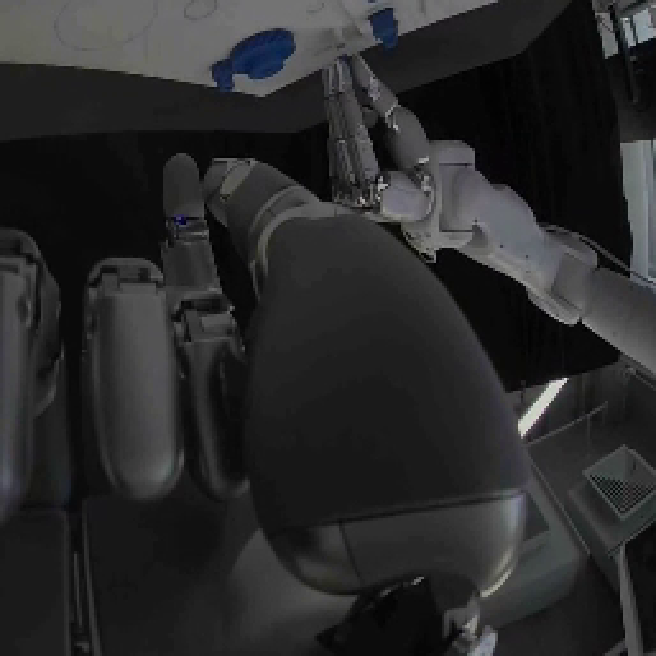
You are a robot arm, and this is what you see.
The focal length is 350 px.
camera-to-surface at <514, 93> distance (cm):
117.8
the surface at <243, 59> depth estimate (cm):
24.4
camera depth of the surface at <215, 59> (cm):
24.6
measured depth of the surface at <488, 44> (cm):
48.8
